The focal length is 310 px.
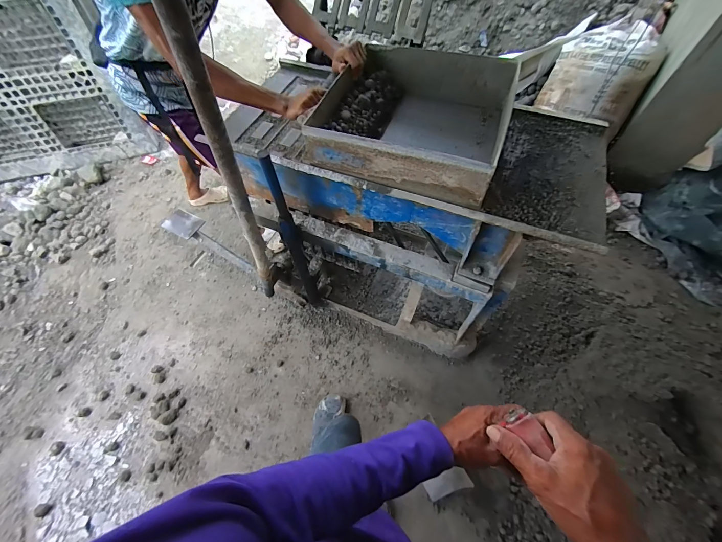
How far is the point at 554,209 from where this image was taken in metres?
0.760

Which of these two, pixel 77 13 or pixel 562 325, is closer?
pixel 562 325

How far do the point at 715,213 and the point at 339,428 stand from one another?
1944 millimetres

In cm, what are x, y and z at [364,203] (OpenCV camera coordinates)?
(1.0, -20.1, 92.1)

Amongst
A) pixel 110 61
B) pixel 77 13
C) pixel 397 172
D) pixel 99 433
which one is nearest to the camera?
pixel 397 172

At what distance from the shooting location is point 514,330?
1471mm

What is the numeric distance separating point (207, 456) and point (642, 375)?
1.654 m

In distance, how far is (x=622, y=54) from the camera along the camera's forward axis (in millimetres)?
1572

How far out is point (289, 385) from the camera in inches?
54.20

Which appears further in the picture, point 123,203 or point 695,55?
point 123,203

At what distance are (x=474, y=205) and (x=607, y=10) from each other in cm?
224.5

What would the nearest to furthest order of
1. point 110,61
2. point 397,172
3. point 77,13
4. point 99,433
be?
point 397,172, point 110,61, point 99,433, point 77,13

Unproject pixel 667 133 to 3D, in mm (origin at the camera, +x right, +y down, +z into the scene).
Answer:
(1697, -760, 1715)

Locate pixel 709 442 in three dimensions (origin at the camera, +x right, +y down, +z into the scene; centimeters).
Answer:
(116.9, 57.6, 103.9)

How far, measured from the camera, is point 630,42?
156.9 cm

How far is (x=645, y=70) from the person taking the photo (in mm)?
1575

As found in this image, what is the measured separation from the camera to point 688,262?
1.634 m

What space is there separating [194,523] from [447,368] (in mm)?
1303

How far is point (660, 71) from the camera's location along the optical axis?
160.1cm

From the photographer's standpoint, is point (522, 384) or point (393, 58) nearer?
point (393, 58)

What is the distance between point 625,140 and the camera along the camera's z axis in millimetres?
1846

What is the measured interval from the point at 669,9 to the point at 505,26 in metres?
0.874

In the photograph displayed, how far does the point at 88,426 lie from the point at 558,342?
82.27 inches
